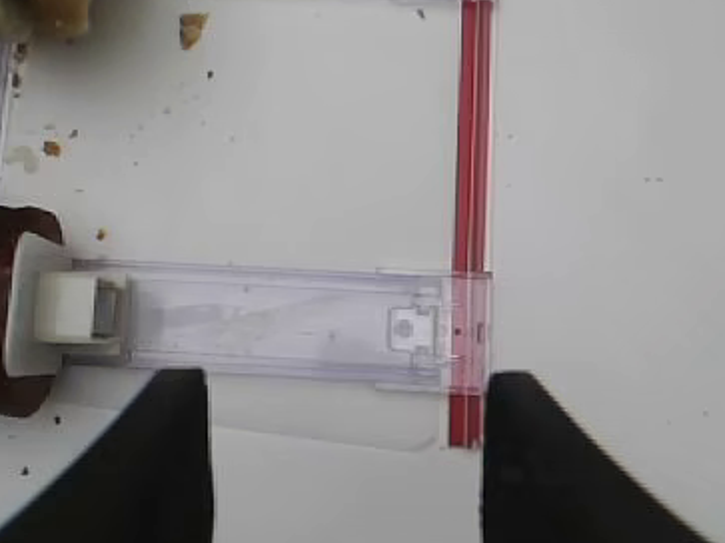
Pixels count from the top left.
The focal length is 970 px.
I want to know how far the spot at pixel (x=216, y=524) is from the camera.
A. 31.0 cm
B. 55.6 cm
A. 31.0 cm
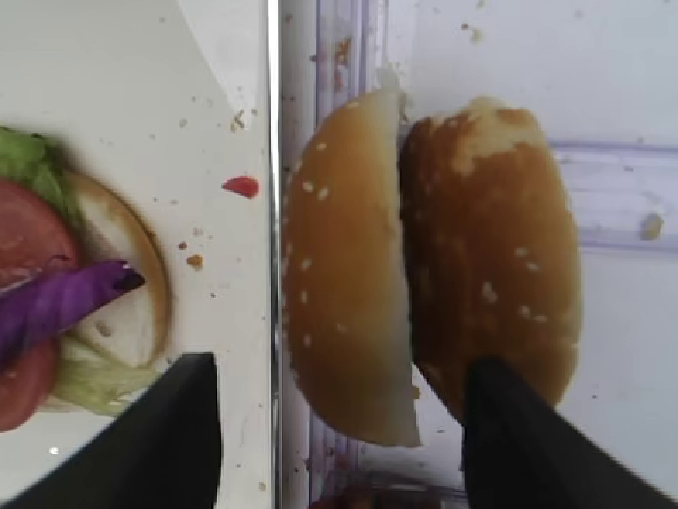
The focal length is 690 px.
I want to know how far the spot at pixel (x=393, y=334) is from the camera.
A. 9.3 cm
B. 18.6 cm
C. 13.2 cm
C. 13.2 cm
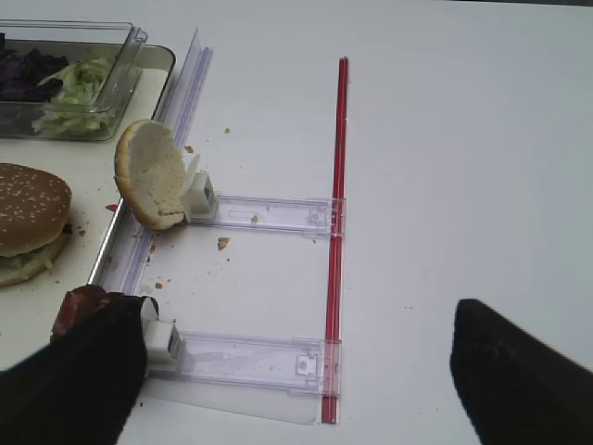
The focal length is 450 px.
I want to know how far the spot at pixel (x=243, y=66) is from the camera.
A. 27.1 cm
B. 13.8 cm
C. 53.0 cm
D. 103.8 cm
C. 53.0 cm
